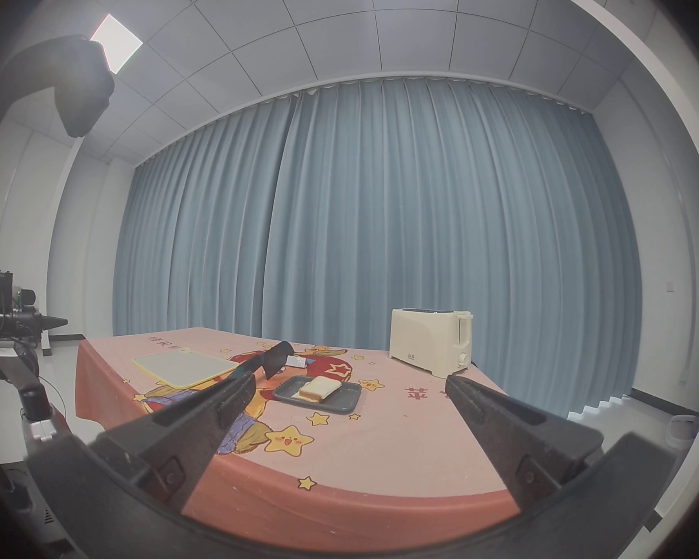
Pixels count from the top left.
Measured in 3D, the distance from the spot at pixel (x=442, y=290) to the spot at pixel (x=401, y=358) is 0.72 meters.
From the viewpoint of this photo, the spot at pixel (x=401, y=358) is 0.57 meters away.
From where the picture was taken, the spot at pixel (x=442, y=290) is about 1.14 meters away.
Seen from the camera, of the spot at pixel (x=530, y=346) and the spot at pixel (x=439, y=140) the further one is the spot at pixel (x=439, y=140).
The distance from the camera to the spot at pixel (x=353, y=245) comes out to 1.26 meters.
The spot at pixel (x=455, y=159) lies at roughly 1.14 meters from the camera.
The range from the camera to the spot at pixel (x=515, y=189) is 1.05 meters.
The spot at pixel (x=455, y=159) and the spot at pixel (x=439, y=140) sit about 0.19 meters from each other.
